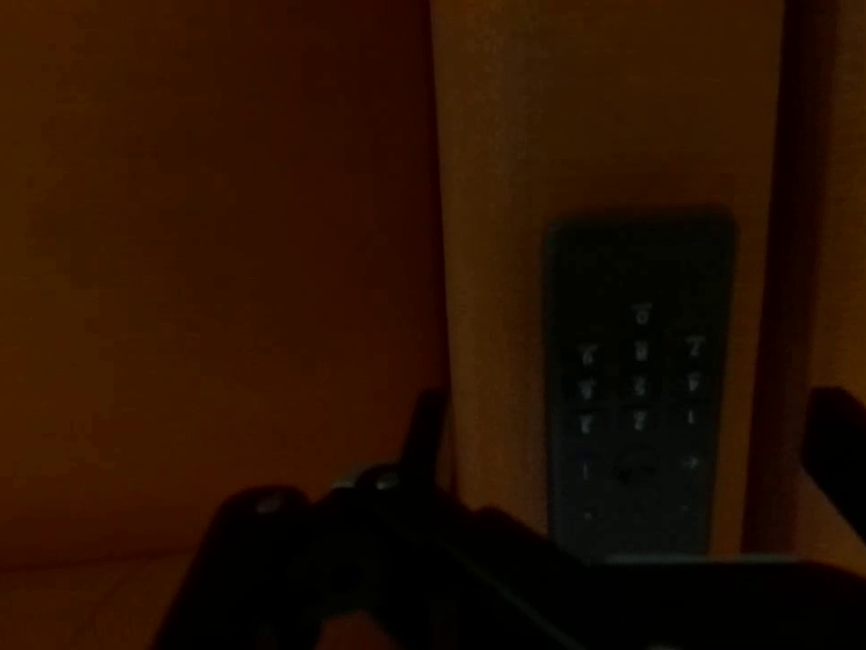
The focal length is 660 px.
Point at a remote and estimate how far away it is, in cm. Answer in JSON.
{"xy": [637, 272], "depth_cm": 16.8}
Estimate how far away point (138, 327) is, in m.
0.36
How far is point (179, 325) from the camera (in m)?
0.36
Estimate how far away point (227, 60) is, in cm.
33.5
